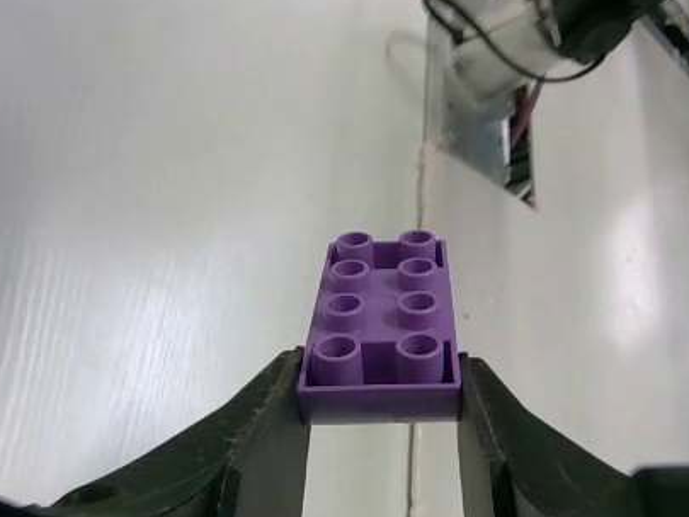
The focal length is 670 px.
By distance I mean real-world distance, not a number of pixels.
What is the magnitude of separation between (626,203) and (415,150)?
0.318 metres

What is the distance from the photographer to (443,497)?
1.268ft

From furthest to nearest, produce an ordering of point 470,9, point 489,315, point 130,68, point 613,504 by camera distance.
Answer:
point 470,9
point 489,315
point 130,68
point 613,504

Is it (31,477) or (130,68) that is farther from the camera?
(130,68)

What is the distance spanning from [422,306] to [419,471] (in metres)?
0.255

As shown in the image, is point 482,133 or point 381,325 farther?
point 482,133

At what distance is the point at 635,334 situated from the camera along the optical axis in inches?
23.86

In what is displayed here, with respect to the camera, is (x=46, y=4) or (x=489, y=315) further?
(x=489, y=315)

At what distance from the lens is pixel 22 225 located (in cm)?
28.9

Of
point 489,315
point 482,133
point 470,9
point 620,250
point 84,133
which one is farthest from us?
point 620,250

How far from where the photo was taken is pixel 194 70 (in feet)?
1.219

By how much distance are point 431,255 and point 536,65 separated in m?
0.364

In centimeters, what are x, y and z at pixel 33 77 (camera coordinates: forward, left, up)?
(31.3, 13.6, 8.0)

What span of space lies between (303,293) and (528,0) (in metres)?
0.273

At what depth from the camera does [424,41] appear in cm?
52.1

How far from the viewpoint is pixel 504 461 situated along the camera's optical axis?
0.083 metres

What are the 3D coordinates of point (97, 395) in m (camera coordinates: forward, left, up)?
(0.286, 0.102, -0.057)

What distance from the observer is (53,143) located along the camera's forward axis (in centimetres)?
30.9

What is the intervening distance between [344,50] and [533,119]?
21.9cm

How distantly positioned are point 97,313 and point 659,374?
526 mm

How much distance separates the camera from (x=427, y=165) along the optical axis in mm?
473

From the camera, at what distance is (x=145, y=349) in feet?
1.001

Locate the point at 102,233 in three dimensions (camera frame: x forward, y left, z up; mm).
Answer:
(310, 107, 11)
